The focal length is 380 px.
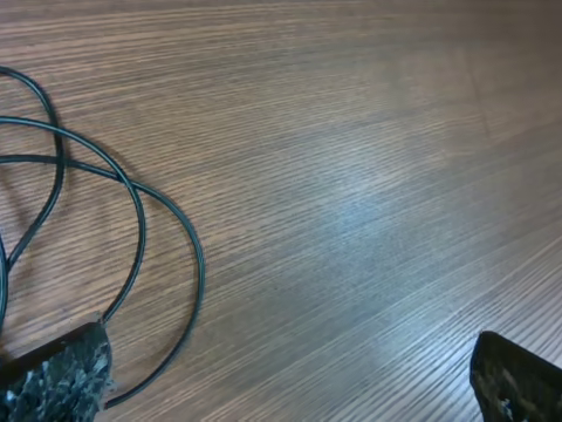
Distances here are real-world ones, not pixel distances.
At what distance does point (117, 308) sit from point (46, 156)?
0.084 metres

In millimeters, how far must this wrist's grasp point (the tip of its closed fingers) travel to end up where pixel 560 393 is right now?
56

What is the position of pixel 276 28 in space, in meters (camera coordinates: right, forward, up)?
(-0.003, 0.266, 0.128)

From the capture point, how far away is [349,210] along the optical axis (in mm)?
276

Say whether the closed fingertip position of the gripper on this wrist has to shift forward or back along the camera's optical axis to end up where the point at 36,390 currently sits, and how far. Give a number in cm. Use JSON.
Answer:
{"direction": "back", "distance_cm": 2.4}

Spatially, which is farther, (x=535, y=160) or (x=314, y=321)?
(x=535, y=160)

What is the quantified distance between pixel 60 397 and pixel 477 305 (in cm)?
33.1

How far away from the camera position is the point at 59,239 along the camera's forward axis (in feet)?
0.640

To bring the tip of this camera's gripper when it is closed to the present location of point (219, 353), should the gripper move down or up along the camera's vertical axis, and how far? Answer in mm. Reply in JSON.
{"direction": "down", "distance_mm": 49}

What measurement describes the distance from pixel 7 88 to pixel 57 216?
0.222 ft

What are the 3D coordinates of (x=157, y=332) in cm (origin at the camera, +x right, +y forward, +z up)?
(-6.7, 21.0, -6.6)

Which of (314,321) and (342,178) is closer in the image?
(314,321)

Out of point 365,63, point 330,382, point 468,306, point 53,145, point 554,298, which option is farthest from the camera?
point 554,298

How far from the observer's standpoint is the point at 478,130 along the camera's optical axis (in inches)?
13.87

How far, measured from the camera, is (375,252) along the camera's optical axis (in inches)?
11.09

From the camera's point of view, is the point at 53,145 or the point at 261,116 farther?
the point at 261,116

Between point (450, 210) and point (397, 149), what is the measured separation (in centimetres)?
7.4

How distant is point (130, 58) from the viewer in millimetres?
220

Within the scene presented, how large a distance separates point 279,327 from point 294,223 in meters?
0.068

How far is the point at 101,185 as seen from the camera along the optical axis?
206 millimetres

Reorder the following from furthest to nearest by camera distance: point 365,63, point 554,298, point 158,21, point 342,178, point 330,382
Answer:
point 554,298 > point 365,63 > point 342,178 > point 330,382 > point 158,21

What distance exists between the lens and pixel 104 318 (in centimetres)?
19.9

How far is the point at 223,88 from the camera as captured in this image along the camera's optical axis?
243mm

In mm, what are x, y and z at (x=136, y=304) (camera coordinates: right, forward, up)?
(-78, 207, -50)

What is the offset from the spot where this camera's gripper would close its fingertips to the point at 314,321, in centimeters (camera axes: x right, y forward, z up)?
(2.0, 15.8, -4.0)

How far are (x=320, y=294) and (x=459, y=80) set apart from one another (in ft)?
0.805

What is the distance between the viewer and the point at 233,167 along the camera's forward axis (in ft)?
0.788
